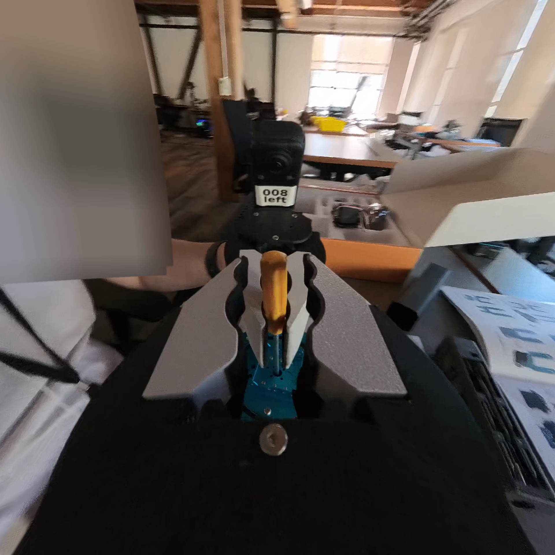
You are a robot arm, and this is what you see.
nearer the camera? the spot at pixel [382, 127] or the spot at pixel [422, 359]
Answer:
the spot at pixel [422, 359]
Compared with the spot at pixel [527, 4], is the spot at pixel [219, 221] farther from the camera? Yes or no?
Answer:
no
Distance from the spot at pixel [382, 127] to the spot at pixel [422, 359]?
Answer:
5.73 m
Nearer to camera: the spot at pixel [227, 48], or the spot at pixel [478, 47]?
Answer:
the spot at pixel [227, 48]
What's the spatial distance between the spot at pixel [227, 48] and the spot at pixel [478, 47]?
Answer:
5.99 m
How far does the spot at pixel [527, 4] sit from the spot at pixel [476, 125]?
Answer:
1.64 m
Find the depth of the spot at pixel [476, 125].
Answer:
4.71 m
